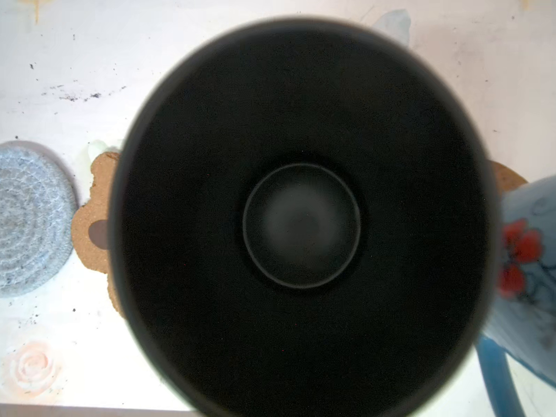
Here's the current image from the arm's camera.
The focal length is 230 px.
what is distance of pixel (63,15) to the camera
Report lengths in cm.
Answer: 20.2 cm.
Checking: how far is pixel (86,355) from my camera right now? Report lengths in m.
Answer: 0.177 m.
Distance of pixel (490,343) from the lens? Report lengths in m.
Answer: 0.116 m.
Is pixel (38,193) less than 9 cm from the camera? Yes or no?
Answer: No.
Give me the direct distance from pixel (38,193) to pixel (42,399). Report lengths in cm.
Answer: 14.5 cm.
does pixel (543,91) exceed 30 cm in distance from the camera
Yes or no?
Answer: No.
